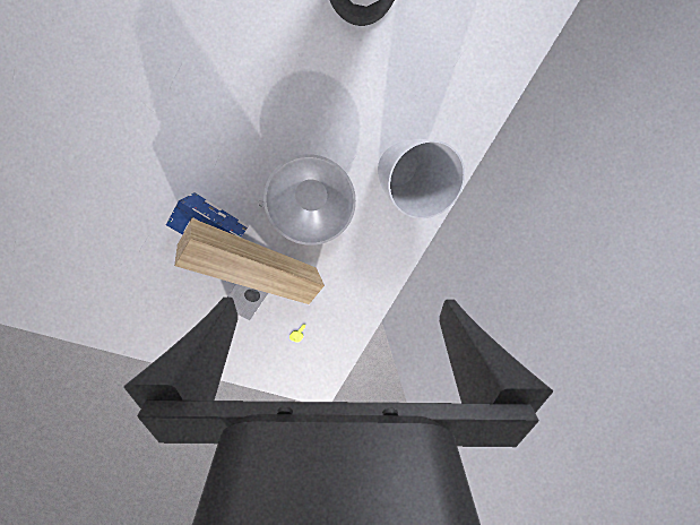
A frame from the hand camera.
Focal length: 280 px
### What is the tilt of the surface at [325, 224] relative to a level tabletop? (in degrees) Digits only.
47

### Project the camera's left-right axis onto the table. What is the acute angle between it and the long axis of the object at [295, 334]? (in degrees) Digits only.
55

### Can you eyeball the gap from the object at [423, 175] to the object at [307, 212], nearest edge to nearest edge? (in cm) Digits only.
4

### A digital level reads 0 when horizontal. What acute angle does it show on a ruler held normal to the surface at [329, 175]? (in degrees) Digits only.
45

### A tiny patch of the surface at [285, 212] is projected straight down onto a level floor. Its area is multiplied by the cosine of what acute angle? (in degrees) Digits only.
46

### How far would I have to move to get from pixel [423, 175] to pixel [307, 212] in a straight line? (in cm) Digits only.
19

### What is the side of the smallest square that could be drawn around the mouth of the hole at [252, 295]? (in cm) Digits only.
3

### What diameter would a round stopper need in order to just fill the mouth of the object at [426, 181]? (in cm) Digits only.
8

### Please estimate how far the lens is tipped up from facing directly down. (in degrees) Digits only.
27

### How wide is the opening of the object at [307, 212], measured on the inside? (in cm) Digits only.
12

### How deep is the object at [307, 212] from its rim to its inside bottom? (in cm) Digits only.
5

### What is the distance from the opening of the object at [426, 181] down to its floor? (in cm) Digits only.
13

